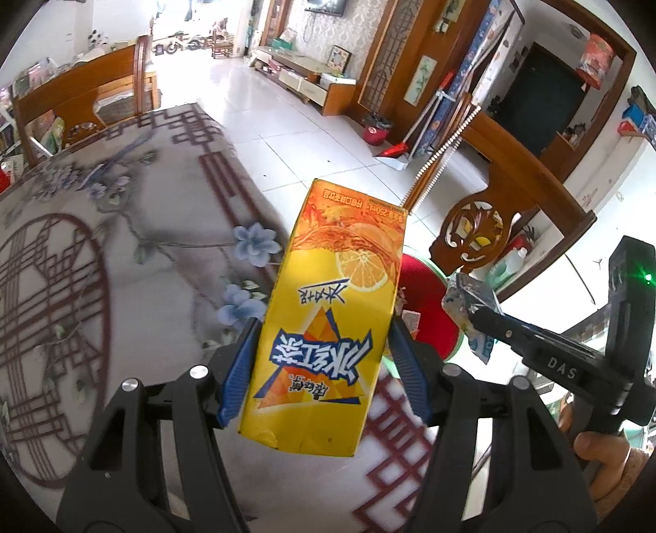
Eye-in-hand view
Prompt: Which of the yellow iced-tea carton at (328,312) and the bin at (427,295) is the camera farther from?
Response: bin

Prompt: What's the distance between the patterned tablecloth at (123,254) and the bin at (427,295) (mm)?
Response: 531

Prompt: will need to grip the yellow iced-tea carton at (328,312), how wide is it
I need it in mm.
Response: 54

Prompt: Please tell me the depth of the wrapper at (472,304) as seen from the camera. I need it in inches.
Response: 7.0

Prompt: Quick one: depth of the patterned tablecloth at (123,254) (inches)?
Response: 9.4

